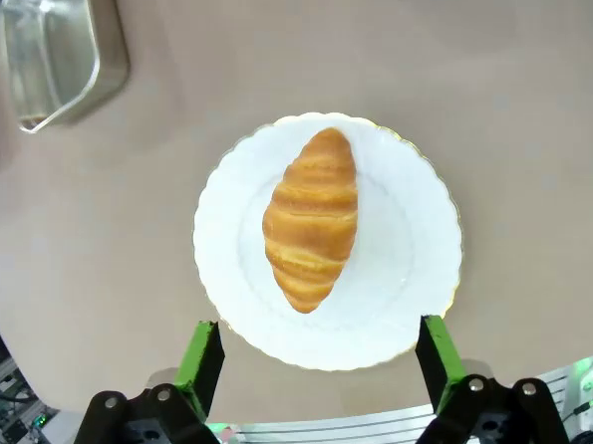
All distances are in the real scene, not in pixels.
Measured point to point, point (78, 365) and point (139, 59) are 16 in apart.
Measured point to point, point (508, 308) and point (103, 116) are 16 in apart.
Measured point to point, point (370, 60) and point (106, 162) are 10 in apart.
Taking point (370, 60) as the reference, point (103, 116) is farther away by 2 in.
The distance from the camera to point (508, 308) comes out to 11 in.
